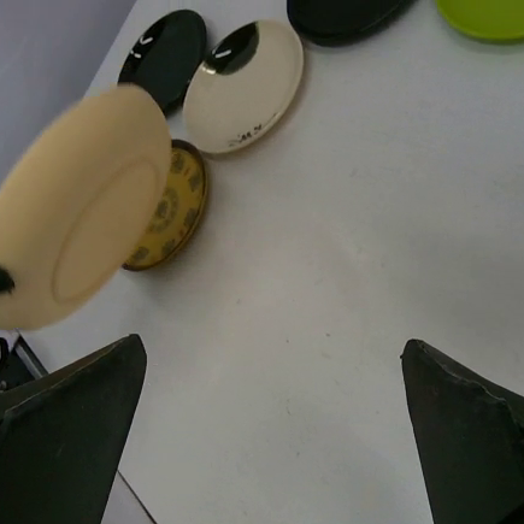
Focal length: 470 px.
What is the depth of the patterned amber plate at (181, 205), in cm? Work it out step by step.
True size ≈ 13.0 cm
Opposite edges: (152, 266), (198, 151)
Size in the image = √((198 - 152)² + (266 - 151)²) = 124 px
Distance from the camera = focal length · true size / size in the image = 470 · 13.0 / 124 = 49.3 cm
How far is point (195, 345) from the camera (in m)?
0.443
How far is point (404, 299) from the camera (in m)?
0.346
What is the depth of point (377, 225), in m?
0.373
